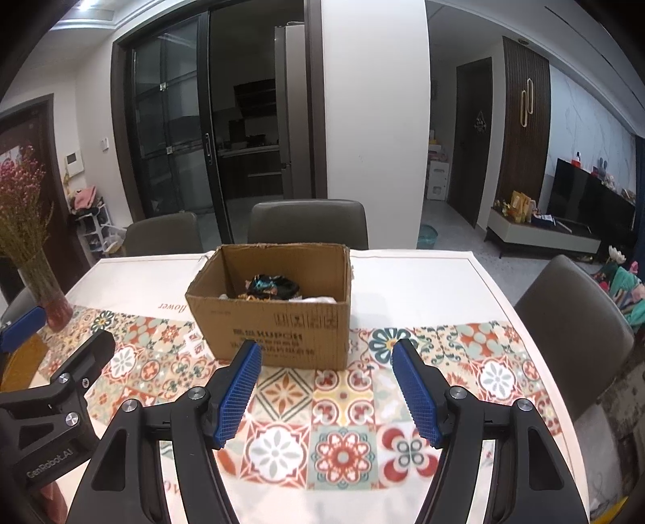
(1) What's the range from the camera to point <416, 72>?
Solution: Roughly 945 mm from the viewpoint.
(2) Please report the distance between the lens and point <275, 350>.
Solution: Point <275, 350> sits about 358 mm away.
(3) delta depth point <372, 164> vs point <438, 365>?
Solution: by 926 mm
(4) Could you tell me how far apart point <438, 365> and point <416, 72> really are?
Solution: Somewhere around 1426 mm.
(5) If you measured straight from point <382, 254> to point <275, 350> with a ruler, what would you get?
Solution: About 432 mm apart.
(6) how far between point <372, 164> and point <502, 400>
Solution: Roughly 1316 mm in a straight line.
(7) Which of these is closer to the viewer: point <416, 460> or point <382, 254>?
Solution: Point <416, 460>, by the look of it.
